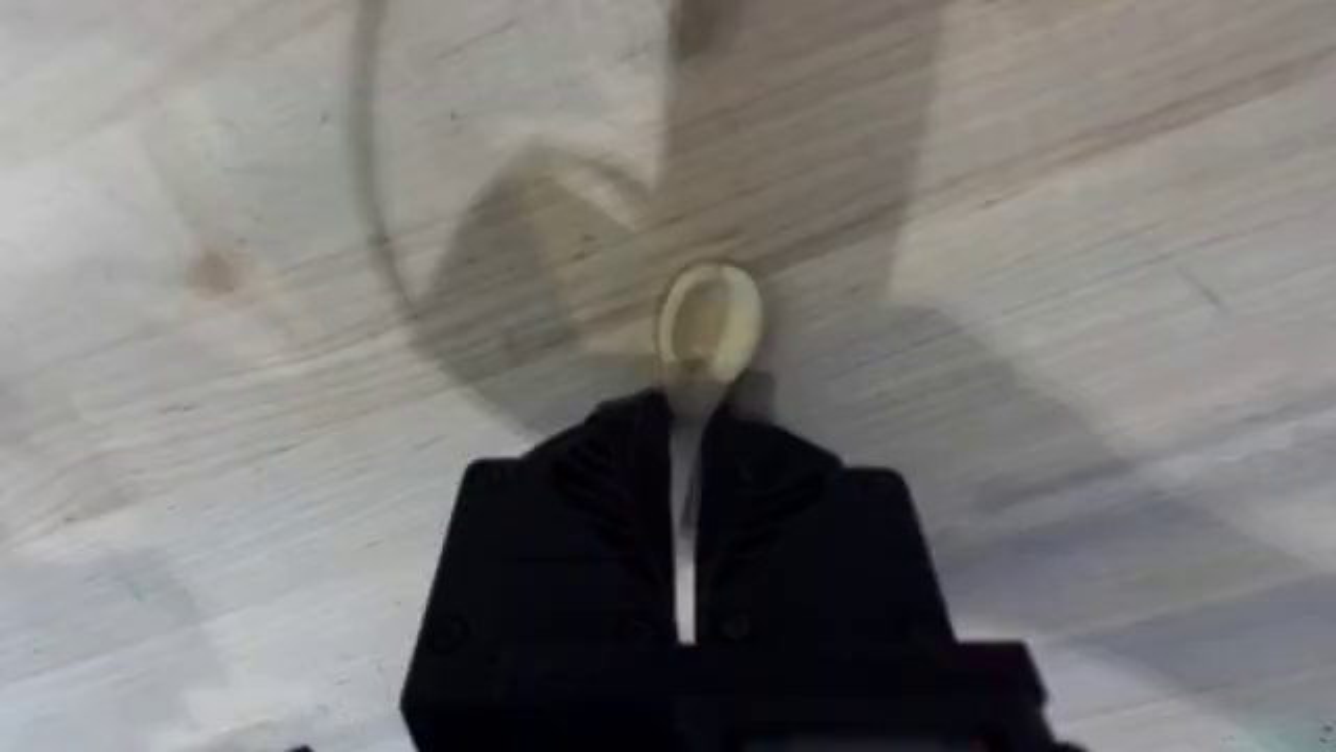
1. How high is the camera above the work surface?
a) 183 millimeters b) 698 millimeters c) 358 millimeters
a
